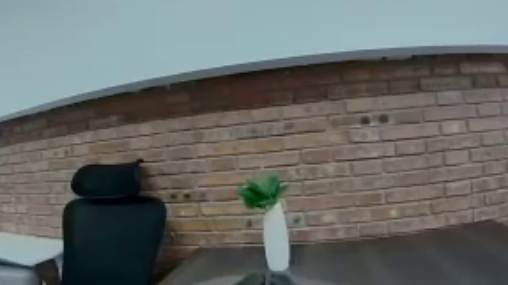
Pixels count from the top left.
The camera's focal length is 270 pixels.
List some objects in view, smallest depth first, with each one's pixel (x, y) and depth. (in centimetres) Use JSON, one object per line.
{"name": "green plant", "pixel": [262, 193], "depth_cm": 77.0}
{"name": "white vase", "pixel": [275, 227], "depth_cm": 77.8}

